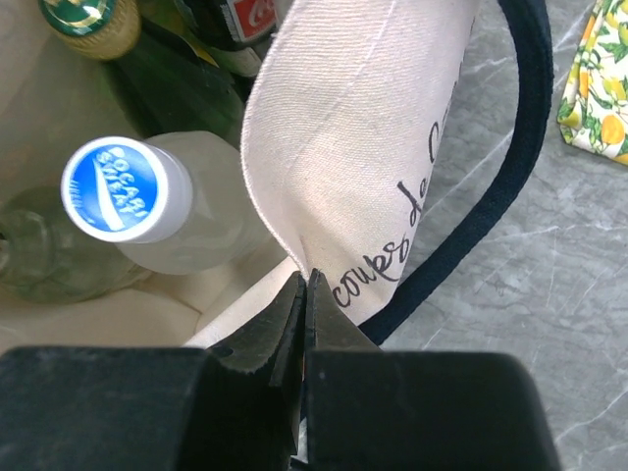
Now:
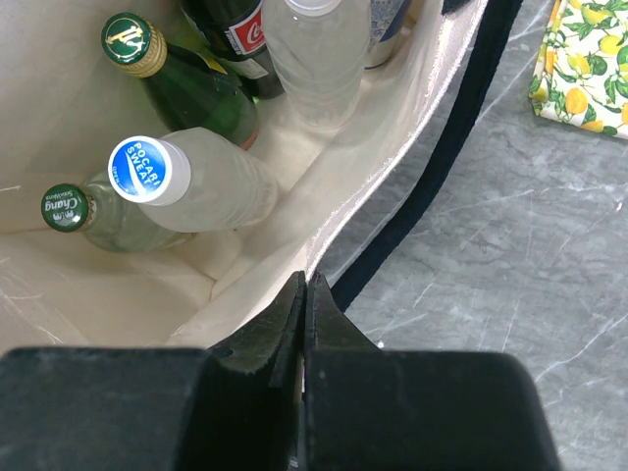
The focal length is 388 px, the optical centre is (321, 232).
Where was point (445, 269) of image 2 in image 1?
[457, 313]
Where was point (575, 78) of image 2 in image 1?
[611, 105]
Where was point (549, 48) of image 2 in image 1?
[583, 69]
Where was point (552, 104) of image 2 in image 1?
[587, 131]
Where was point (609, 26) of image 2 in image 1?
out of view
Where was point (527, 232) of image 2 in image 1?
[549, 273]
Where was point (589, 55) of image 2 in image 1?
[624, 80]
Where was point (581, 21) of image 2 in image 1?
[617, 41]
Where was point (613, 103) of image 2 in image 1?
out of view
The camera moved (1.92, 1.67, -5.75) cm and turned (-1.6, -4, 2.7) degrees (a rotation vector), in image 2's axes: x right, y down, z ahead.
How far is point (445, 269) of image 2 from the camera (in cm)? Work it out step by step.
Same point in image 1: (457, 313)
Lens distortion: small
Without the rotation = (457, 313) rotated by (1.6, 4, -2.7) degrees = (491, 297)
Shift in x = 491 - 445 = 46 px
Pixels from centre = 491 - 321 = 170 px
Depth = (focal length * move right - pixels from centre * move ahead) / shift = (388 * 1.92 - 170 * (-5.75)) / 46 = (744.96 - (-977.5)) / 46 = 1722.46 / 46 = 37.4 cm
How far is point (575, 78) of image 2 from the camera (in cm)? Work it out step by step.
Same point in image 1: (611, 105)
Lens distortion: small
Without the rotation = (611, 105) rotated by (1.6, 4, -2.7) degrees = (652, 70)
Shift in x = 652 - 575 = 77 px
Pixels from centre = 652 - 321 = 331 px
Depth = (focal length * move right - pixels from centre * move ahead) / shift = (388 * 1.92 - 331 * (-5.75)) / 77 = (744.96 - (-1903.25)) / 77 = 2648.21 / 77 = 34.4 cm
